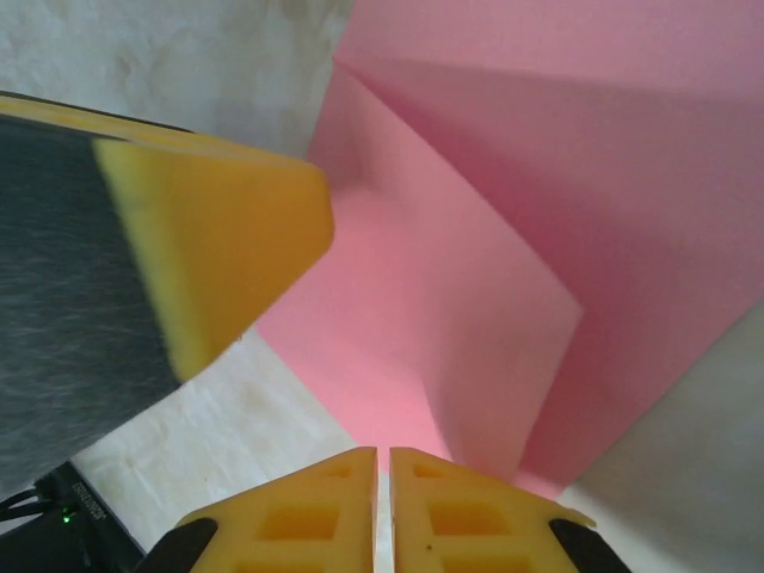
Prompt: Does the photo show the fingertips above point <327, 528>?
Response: yes

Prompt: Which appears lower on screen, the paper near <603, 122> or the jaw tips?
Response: the jaw tips

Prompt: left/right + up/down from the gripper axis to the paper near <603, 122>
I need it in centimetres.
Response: 3.6 to the right and 6.4 up

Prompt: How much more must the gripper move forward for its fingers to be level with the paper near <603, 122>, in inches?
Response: 0.5

